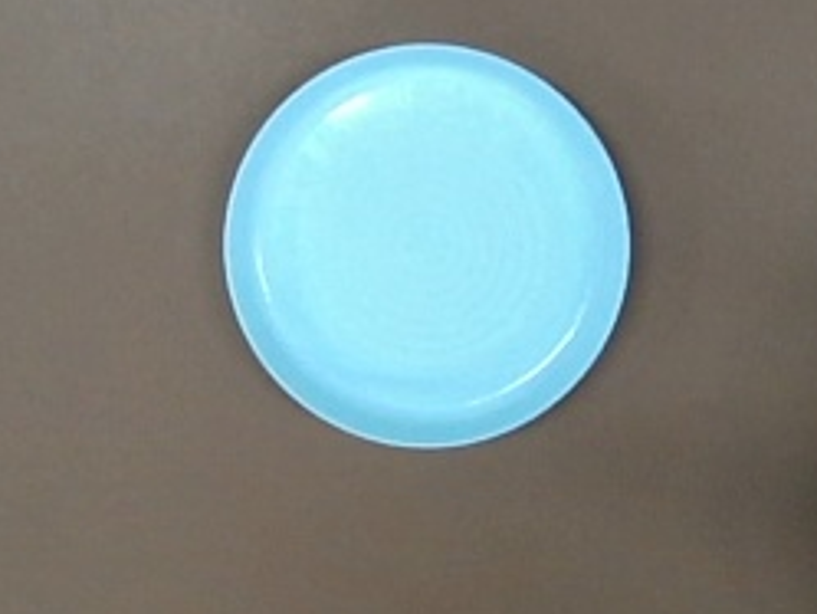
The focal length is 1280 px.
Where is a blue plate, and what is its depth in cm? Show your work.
Pixel: (428, 215)
Edge pixels: (224, 246), (628, 246)
Size in pixels = 628 − 224 = 404 px
Real size ≈ 18.6 cm
Distance = focal length × real size / size in pixels = 1280 × 18.6 / 404 = 58.9 cm
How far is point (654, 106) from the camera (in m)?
0.585
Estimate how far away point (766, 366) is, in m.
0.599
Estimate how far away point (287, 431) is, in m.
0.619
